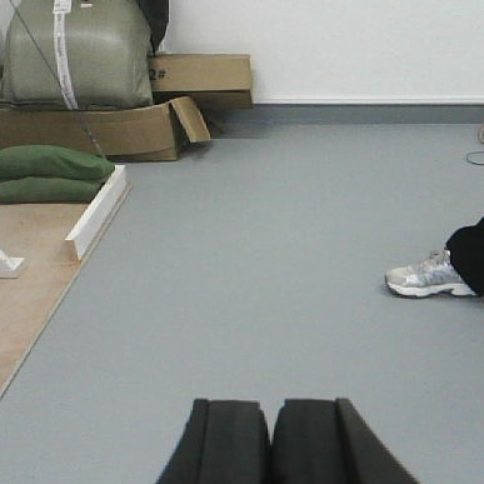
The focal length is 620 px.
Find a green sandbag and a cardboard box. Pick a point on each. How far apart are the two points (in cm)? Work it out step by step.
Green sandbag: at (19, 161), depth ≈ 233.5 cm
Cardboard box: at (216, 80), depth ≈ 287.4 cm
Offset across the image ≈ 84.0 cm
Depth offset = 287.4 − 233.5 = 53.9 cm
Total distance = √(offset across the image² + depth offset²) = √(84.0² + 53.9²) = 99.8 cm
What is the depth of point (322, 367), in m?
1.554
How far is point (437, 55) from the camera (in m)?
3.049
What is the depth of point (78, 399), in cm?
146.1
